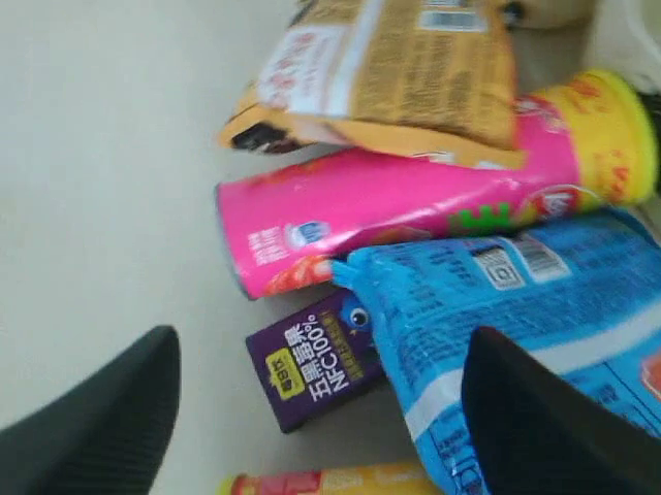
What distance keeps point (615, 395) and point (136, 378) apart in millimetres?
166

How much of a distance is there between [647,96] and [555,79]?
3.99 inches

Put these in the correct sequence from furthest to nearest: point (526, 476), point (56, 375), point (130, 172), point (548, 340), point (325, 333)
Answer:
1. point (130, 172)
2. point (56, 375)
3. point (325, 333)
4. point (548, 340)
5. point (526, 476)

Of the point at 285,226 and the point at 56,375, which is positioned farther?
the point at 56,375

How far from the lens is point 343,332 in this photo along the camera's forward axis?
0.250m

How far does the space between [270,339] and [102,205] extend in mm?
162

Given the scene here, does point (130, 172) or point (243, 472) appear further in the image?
point (130, 172)

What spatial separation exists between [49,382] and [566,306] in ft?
0.912

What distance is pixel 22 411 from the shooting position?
0.291 metres

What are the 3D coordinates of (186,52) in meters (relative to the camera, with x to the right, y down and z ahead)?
(-0.107, -0.130, 0.383)

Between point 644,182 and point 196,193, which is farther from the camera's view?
point 196,193

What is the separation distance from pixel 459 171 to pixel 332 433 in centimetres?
14.8

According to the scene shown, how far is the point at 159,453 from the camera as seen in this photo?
0.109m

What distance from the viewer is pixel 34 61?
0.399 m

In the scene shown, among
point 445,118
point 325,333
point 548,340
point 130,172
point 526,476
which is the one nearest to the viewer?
point 526,476

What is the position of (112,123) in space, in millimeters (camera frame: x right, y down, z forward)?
(-155, -73, 365)

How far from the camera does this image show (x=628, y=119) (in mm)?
237

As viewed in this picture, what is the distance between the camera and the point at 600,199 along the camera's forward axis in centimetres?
25.0

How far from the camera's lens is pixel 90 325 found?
307mm

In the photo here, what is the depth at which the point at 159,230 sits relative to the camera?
12.86 inches

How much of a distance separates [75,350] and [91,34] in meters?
0.247

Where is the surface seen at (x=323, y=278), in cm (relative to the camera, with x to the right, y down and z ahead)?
(-0.3, 2.7, 25.4)

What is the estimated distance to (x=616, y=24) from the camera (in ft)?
0.770
